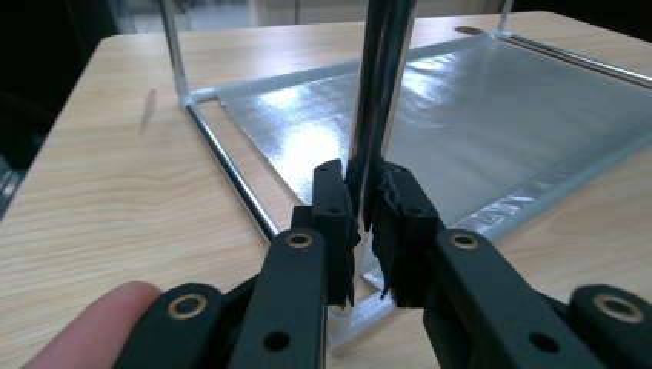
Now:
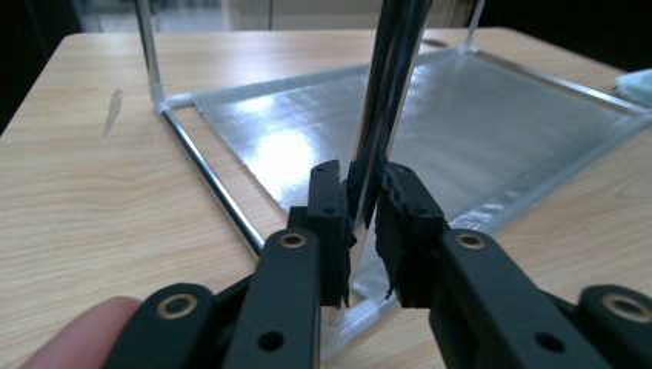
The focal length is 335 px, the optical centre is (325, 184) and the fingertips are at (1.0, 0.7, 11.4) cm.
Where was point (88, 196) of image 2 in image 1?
[126, 196]
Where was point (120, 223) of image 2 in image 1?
[157, 223]
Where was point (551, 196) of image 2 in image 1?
[587, 186]
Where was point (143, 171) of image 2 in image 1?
[177, 170]
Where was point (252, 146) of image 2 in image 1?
[272, 138]
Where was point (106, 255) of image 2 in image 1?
[145, 255]
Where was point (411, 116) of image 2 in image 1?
[435, 105]
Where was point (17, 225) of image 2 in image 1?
[63, 224]
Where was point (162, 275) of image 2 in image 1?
[198, 275]
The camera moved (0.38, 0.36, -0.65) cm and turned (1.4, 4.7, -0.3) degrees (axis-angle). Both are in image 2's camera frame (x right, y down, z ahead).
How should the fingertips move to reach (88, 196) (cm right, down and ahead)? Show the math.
In image 1: (126, 196)
Lens distortion: small
Corrected for the turn = (126, 196) rotated by (-1.4, -4.7, 0.3) degrees = (86, 204)
Disparity in y = 204 - 196 = 8 px, too small to triangulate
Depth ≈ 21.4 cm
Right of the camera ≈ -15.3 cm
Down from the camera ≈ 0.7 cm
From the fingertips = (right, down, depth) - fingertips = (-15.3, 0.7, 21.4) - (1.0, 0.7, 11.4) = (-16.3, 0.0, 10.0) cm
If I closed now, would that point be between the fingertips? no
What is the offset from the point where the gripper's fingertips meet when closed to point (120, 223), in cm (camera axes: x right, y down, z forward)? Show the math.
In image 1: (157, 223)
Lens distortion: small
Corrected for the turn = (157, 223) rotated by (-1.4, -4.7, 0.3) degrees = (120, 232)
Disparity in y = 232 - 223 = 9 px, too small to triangulate
Depth ≈ 19.8 cm
Right of the camera = (x - centre x) × depth / focal length = (120 - 325) × 19.8 / 335 = -12.1 cm
Down from the camera = (y - centre y) × depth / focal length = (223 - 184) × 19.8 / 335 = 2.3 cm
From the fingertips = (right, down, depth) - fingertips = (-12.1, 2.3, 19.8) - (1.0, 0.7, 11.4) = (-13.1, 1.6, 8.4) cm
If I closed now, would that point be between the fingertips? no
